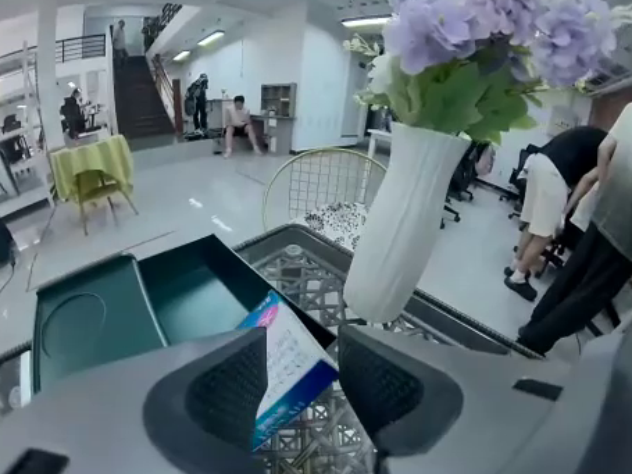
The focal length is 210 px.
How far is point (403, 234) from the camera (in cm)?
18.9
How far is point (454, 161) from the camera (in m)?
0.16
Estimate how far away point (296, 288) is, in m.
0.32
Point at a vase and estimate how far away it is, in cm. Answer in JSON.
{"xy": [402, 216], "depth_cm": 18.5}
